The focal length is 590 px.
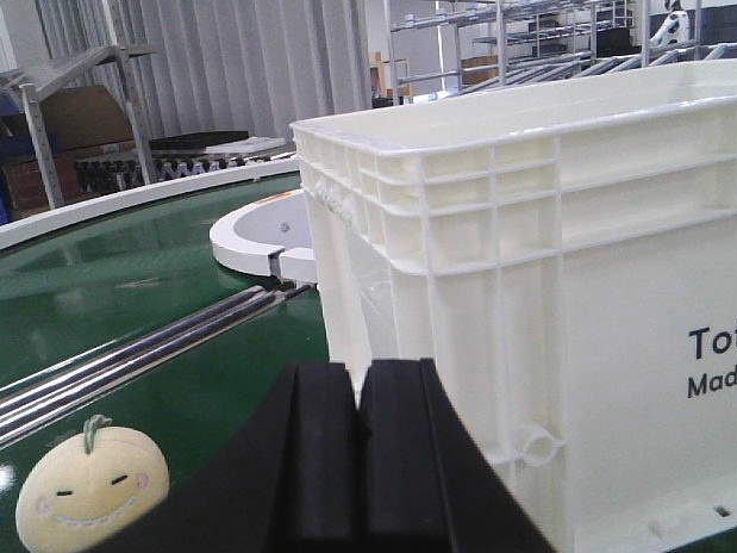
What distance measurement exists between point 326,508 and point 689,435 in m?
0.280

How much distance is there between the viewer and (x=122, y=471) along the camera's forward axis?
338 millimetres

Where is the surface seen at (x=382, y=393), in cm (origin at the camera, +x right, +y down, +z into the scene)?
(0.2, 2.0, 10.0)

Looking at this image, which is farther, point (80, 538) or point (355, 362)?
point (355, 362)

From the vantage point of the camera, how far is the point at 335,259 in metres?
0.464

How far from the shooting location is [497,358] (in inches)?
9.99

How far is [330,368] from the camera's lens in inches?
4.37

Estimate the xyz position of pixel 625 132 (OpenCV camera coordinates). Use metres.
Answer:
(0.102, -0.057, 0.235)

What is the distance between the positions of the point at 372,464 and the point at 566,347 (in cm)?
19.4

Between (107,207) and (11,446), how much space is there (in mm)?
1059

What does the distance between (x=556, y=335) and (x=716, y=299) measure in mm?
86

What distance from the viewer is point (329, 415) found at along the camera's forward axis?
0.097 metres

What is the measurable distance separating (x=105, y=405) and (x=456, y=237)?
0.426 metres

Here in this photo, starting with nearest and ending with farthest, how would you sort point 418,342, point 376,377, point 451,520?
point 451,520 → point 376,377 → point 418,342

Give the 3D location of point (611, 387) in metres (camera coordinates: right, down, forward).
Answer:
(0.112, 0.051, 0.276)

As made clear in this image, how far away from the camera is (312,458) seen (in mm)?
88

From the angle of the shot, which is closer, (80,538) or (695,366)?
(695,366)

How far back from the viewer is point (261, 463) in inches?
3.25

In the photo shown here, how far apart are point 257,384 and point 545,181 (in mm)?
372

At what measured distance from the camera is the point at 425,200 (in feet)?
0.738

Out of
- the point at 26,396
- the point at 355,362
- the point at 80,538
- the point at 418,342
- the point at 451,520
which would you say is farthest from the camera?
the point at 26,396

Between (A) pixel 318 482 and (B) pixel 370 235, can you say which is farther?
(B) pixel 370 235

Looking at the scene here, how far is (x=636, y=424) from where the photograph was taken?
28.8 cm
